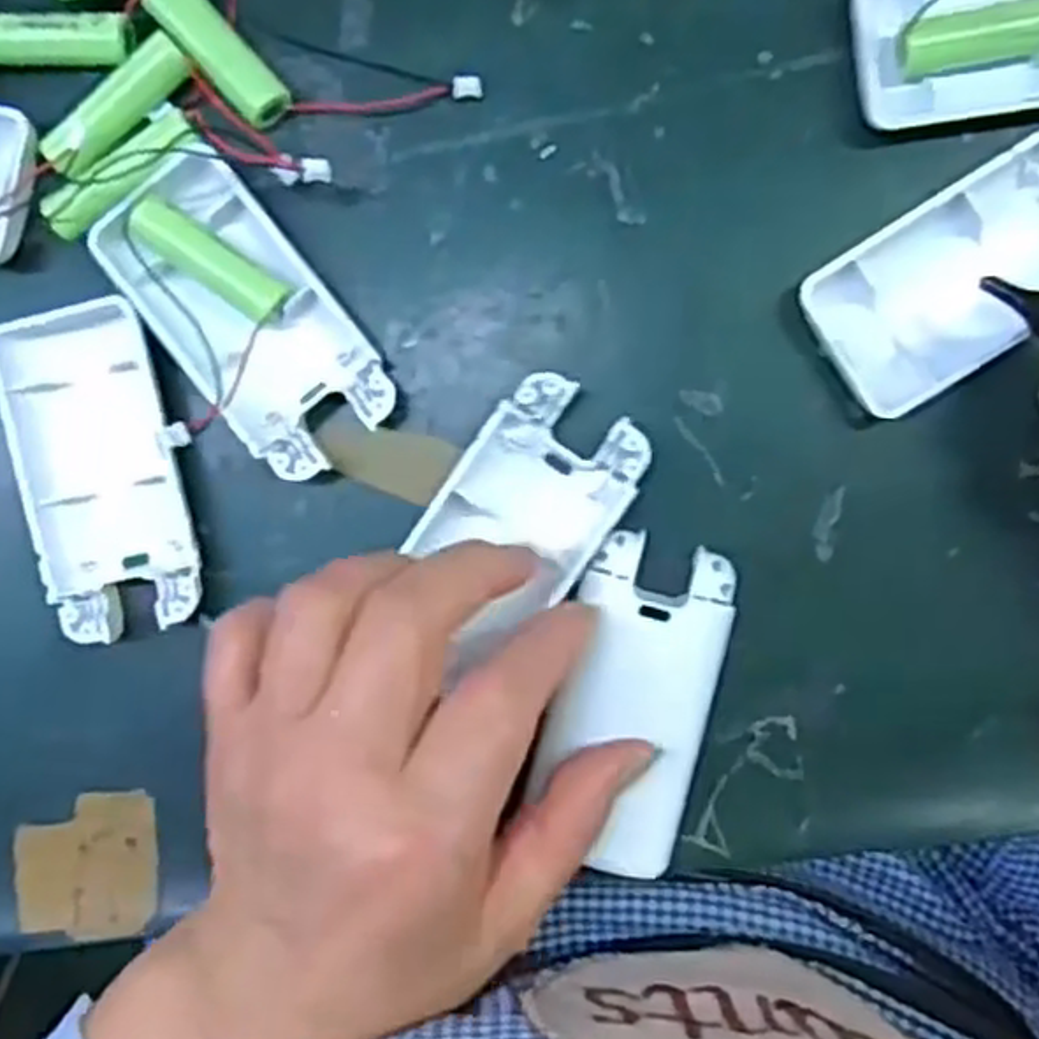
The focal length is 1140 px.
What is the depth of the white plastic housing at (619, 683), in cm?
31.8
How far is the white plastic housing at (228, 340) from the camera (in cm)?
33.0
